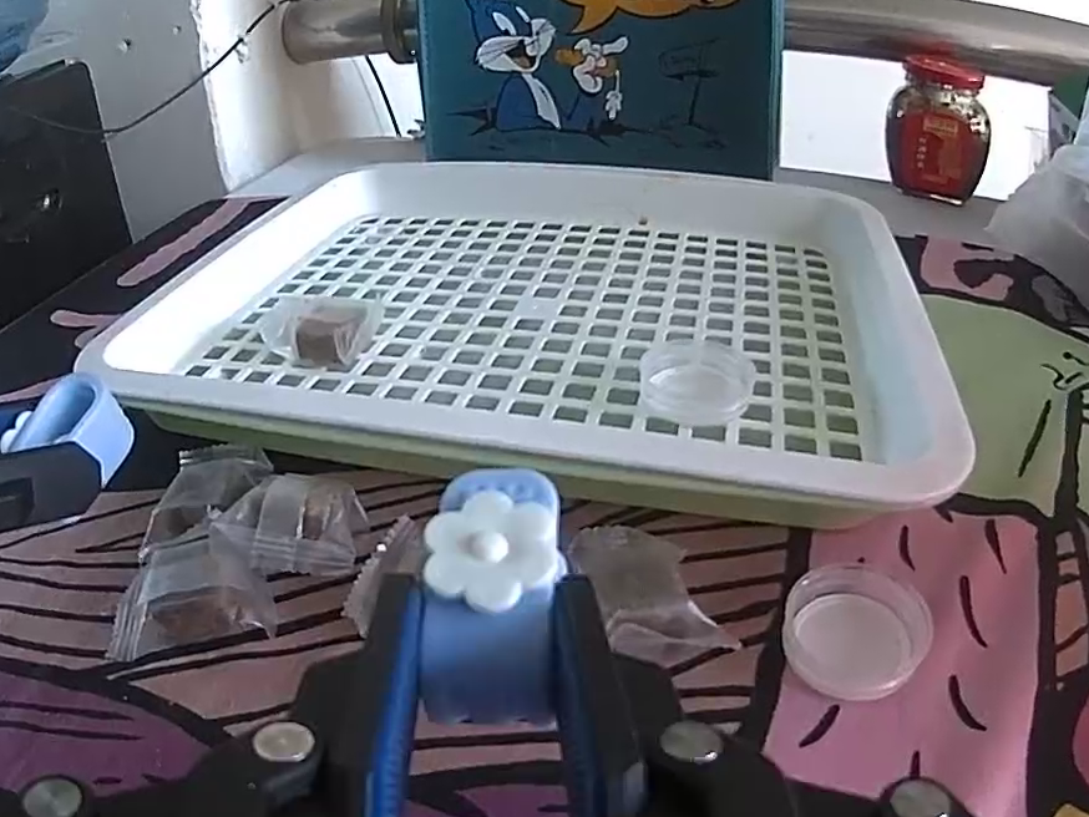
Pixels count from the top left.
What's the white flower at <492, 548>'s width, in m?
0.02
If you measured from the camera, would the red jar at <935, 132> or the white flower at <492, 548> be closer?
white flower
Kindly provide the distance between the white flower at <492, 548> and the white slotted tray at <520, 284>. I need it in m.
0.25
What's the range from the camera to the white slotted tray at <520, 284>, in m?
0.35
